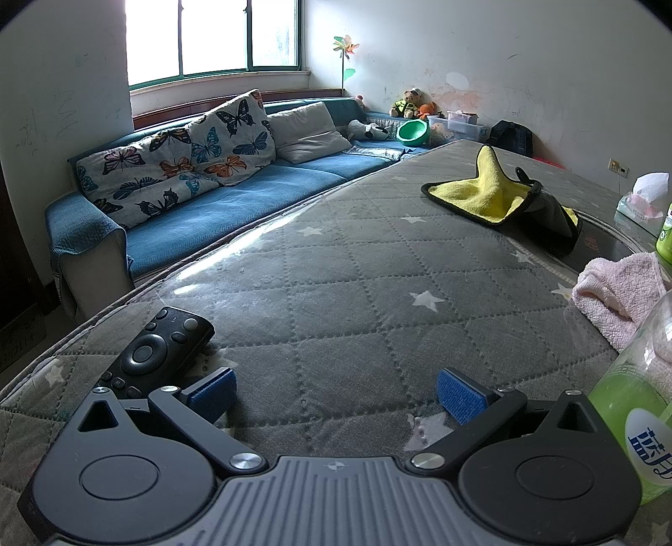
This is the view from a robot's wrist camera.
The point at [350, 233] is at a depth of 11 in.
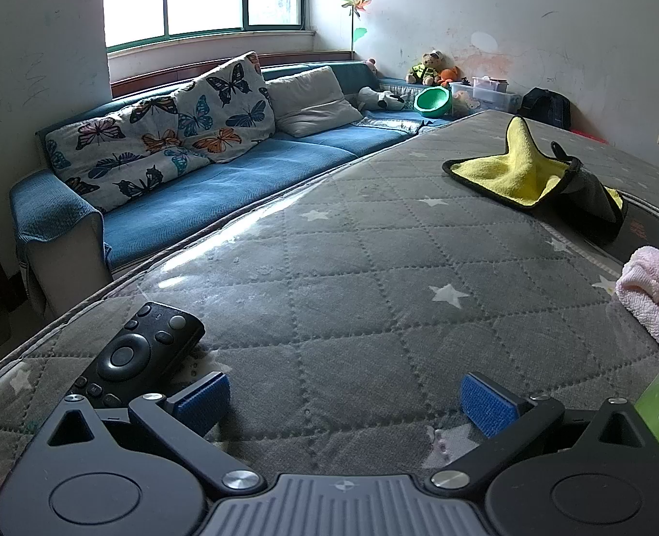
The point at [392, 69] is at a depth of 99 in.
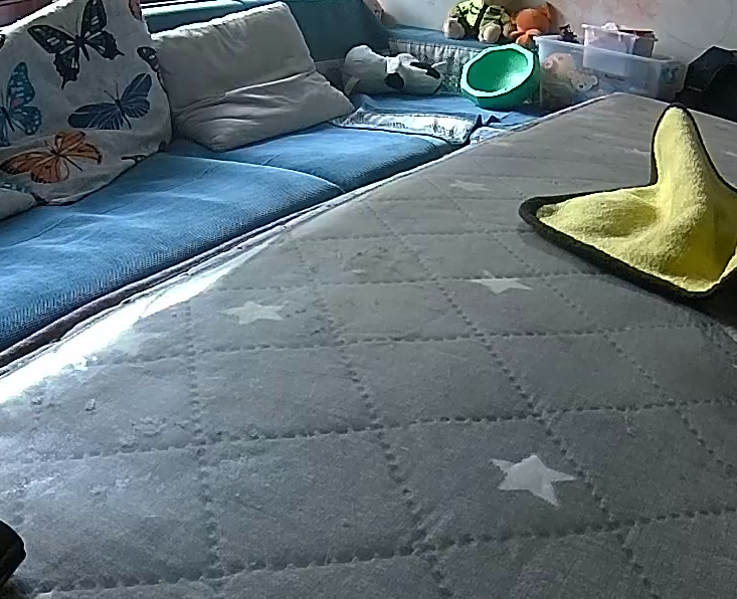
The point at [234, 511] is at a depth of 7 in.
